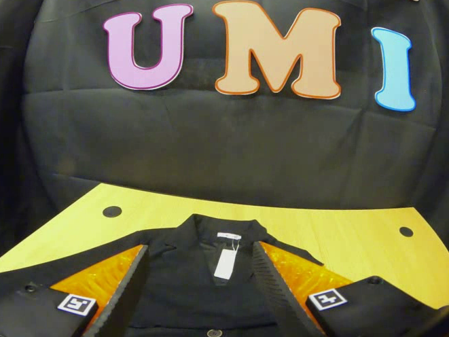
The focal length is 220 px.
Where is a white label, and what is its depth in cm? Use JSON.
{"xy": [227, 255], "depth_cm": 42.3}
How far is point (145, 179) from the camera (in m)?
0.743
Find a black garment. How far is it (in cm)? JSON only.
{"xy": [197, 306], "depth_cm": 29.4}
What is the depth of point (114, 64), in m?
0.604
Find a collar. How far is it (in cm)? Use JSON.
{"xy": [200, 228], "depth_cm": 51.0}
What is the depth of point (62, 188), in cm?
80.1
